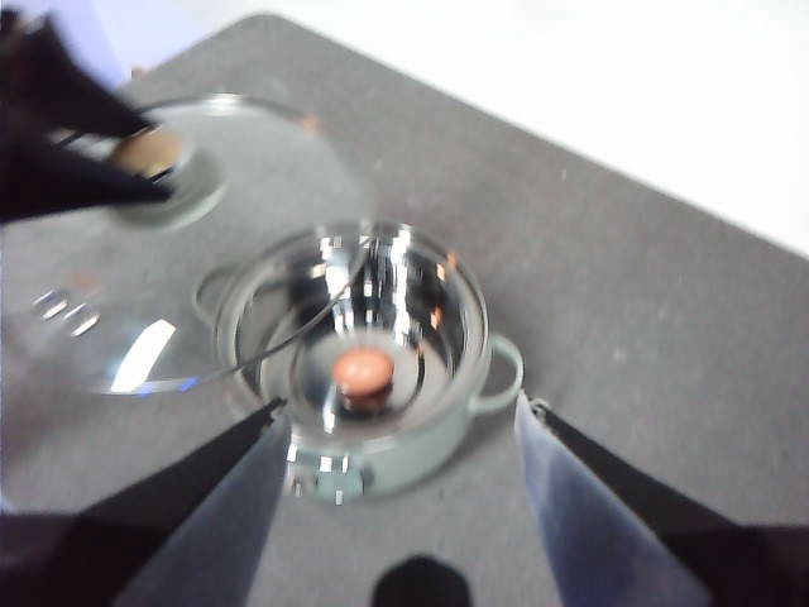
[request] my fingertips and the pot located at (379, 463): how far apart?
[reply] 13.2 inches
